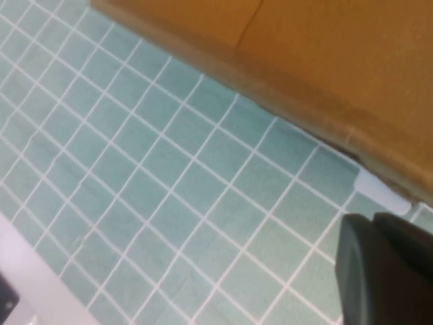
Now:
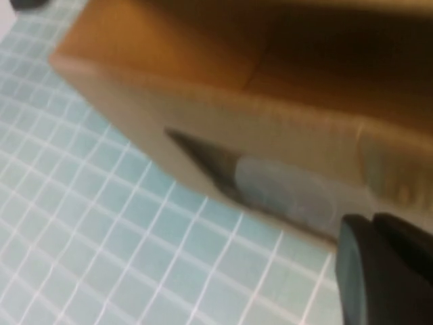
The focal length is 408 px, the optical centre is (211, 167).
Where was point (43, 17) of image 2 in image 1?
out of view
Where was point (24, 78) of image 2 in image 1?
out of view
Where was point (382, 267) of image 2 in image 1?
on the gripper
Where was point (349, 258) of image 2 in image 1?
on the gripper
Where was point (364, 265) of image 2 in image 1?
on the gripper
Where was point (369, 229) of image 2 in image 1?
on the gripper
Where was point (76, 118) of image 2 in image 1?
out of view
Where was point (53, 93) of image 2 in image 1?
out of view
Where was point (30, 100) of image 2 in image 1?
out of view
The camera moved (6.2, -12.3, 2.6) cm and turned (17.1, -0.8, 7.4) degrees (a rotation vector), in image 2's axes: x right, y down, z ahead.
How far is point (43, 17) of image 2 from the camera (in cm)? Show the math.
Match in image 1: out of view, so can't triangulate
Depth by eye ≈ 80.3 cm
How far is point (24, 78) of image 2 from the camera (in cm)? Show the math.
Match in image 1: out of view, so can't triangulate
Depth by eye ≈ 73.4 cm
